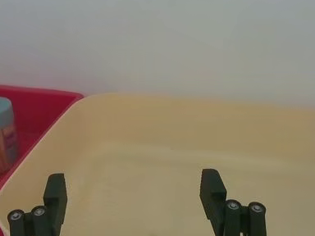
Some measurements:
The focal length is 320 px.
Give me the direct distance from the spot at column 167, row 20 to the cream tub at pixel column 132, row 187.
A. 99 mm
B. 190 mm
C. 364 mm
B. 190 mm

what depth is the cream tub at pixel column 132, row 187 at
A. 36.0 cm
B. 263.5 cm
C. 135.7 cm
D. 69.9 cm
A. 36.0 cm

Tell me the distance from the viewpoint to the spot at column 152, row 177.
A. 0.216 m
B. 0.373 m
B. 0.373 m

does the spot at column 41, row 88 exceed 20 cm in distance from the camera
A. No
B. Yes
B. Yes

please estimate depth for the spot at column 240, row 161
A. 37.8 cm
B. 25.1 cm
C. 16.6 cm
A. 37.8 cm

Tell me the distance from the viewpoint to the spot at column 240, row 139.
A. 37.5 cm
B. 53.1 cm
A. 37.5 cm

